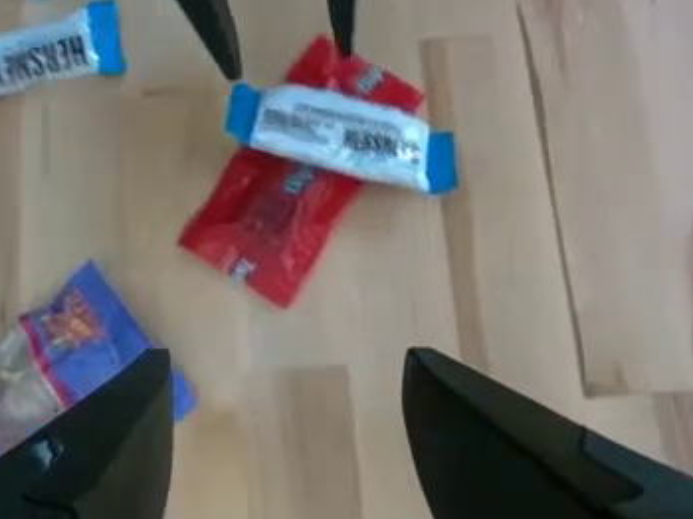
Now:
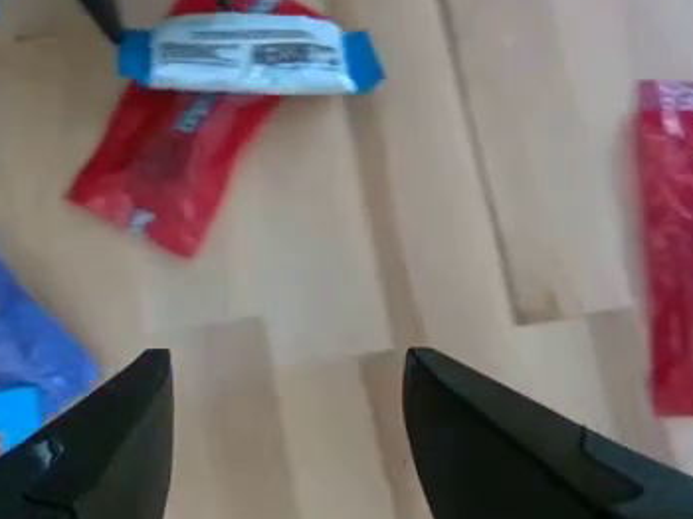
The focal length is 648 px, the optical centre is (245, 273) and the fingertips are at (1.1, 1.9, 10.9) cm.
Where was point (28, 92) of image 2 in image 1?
[151, 143]
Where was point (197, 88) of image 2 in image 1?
[291, 157]
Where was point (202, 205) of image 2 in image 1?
[300, 261]
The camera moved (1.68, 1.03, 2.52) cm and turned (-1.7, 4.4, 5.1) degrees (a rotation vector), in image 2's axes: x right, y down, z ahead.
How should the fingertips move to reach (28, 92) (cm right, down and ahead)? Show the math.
In image 1: (151, 143)
Lens distortion: small
Without the rotation = (151, 143) rotated by (1.7, -4.4, -5.1) degrees = (86, 132)
Shift in x = 86 - 28 = 58 px
Pixels from centre = 86 - 245 = -159 px
Depth = (focal length × move right - pixels from centre × move ahead) / shift = (648 × 1.68 - (-159) × 2.52) / 58 = (1088.64 - (-400.68)) / 58 = 1489.32 / 58 = 25.7 cm
Right of the camera = (x - centre x) × depth / focal length = (28 - 245) × 25.7 / 648 = -8.6 cm
Down from the camera = (y - centre y) × depth / focal length = (92 - 273) × 25.7 / 648 = -7.2 cm
Offset = (right, down, depth) - fingertips = (-8.6, -7.2, 25.7) - (1.1, 1.9, 10.9) = (-9.7, -9.1, 14.8) cm
If I closed now, would that point be between the fingertips? no
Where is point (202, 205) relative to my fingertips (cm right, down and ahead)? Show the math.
In image 1: (300, 261)
Lens distortion: small
Without the rotation = (300, 261) rotated by (1.7, -4.4, -5.1) degrees = (248, 239)
Shift in x = 248 - 202 = 46 px
Pixels from centre = 248 - 245 = 3 px
Depth = (focal length × move right - pixels from centre × move ahead) / shift = (648 × 1.68 - 3 × 2.52) / 46 = (1088.64 - 7.56) / 46 = 1081.08 / 46 = 23.5 cm
Right of the camera = (x - centre x) × depth / focal length = (202 - 245) × 23.5 / 648 = -1.6 cm
Down from the camera = (y - centre y) × depth / focal length = (205 - 273) × 23.5 / 648 = -2.5 cm
Offset = (right, down, depth) - fingertips = (-1.6, -2.5, 23.5) - (1.1, 1.9, 10.9) = (-2.7, -4.4, 12.6) cm
If I closed now, would that point be between the fingertips? no
